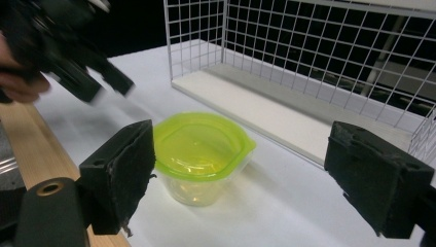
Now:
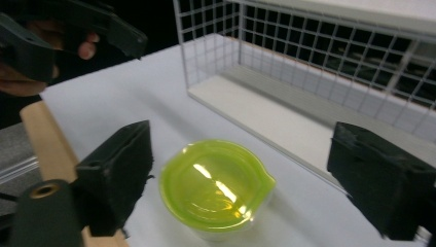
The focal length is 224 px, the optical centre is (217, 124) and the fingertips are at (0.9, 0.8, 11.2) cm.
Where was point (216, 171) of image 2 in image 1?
[200, 137]
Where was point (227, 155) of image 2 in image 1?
[211, 125]
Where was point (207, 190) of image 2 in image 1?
[190, 151]
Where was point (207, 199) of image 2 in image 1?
[190, 158]
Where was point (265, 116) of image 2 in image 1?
[247, 105]
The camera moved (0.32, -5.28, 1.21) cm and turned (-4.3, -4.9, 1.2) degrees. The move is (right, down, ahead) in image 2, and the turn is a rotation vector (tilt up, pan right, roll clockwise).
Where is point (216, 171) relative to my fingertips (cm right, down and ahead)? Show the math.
In image 1: (200, 137)
Lens distortion: small
Without the rotation = (200, 137) rotated by (4.3, 4.9, -1.2) degrees = (219, 120)
Disparity in y = 120 − 171 = -51 px
Pixels from centre = 120 − 124 = -4 px
Depth = (focal length × move down − pixels from centre × move ahead) / disparity = (224 × (-5.28) − (-4) × 1.21) / (-51) = (-1182.72 − (-4.84)) / (-51) = -1177.88 / (-51) = 23.1 cm
Right of the camera = (x − centre x) × depth / focal length = (216 − 217) × 23.1 / 224 = -0.1 cm
Down from the camera = (y − centre y) × depth / focal length = (171 − 124) × 23.1 / 224 = 4.8 cm
Offset = (right, down, depth) − fingertips = (-0.1, 4.8, 23.1) − (0.9, 0.8, 11.2) = (-1.0, 4.0, 11.9) cm
Between the fingers? no
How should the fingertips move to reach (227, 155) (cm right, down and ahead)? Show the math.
In image 1: (211, 125)
Lens distortion: small
Without the rotation = (211, 125) rotated by (4.3, 4.9, -1.2) degrees = (230, 108)
Disparity in y = 108 − 155 = -47 px
Pixels from centre = 108 − 124 = -16 px
Depth = (focal length × move down − pixels from centre × move ahead) / disparity = (224 × (-5.28) − (-16) × 1.21) / (-47) = (-1182.72 − (-19.36)) / (-47) = -1163.36 / (-47) = 24.8 cm
Right of the camera = (x − centre x) × depth / focal length = (227 − 217) × 24.8 / 224 = 1.1 cm
Down from the camera = (y − centre y) × depth / focal length = (155 − 124) × 24.8 / 224 = 3.4 cm
Offset = (right, down, depth) − fingertips = (1.1, 3.4, 24.8) − (0.9, 0.8, 11.2) = (0.2, 2.6, 13.6) cm
Between the fingers? no
